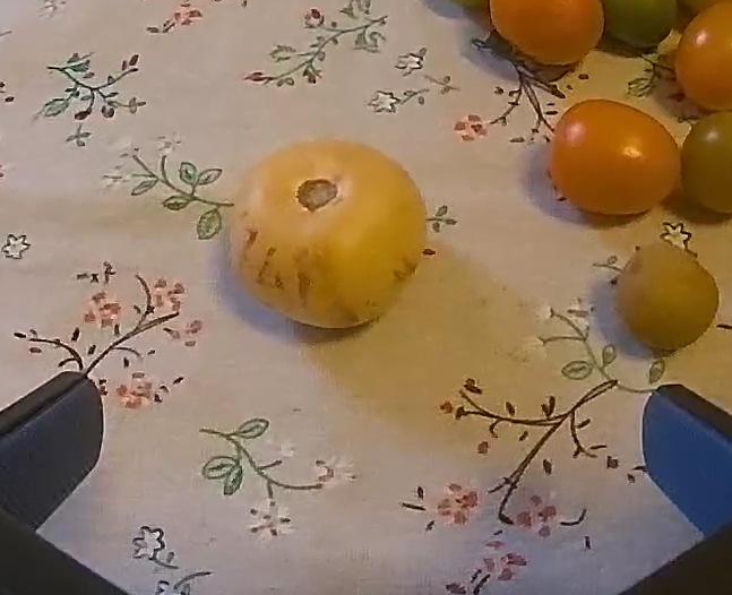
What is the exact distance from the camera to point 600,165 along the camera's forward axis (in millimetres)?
223

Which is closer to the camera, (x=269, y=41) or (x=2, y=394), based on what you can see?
(x=2, y=394)

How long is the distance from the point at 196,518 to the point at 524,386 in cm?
9.0

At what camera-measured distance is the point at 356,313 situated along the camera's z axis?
0.686ft

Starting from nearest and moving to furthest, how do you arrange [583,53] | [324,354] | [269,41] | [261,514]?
1. [261,514]
2. [324,354]
3. [583,53]
4. [269,41]

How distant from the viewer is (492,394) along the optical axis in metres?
0.215

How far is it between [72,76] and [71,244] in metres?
0.072

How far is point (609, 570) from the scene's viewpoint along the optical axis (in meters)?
0.191

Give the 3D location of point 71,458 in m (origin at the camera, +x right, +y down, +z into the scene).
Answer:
(-0.049, 0.028, 0.134)

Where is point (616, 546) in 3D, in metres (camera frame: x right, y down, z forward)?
(0.060, 0.062, 0.193)

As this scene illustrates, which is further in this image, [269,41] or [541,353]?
[269,41]

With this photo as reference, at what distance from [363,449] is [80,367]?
0.268 feet

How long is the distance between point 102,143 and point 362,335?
0.110 m

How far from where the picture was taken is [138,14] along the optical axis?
288mm

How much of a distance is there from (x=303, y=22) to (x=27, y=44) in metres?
0.105

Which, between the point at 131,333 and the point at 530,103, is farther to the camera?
the point at 530,103

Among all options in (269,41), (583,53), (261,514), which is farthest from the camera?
(269,41)

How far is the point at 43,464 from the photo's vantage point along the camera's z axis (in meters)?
0.124

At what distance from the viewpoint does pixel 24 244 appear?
0.245 metres

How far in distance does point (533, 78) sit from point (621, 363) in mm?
102

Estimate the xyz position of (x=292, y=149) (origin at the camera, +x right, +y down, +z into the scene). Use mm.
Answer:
(-19, -38, 216)

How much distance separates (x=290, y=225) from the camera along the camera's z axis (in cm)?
20.3

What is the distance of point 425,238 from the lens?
8.51 inches
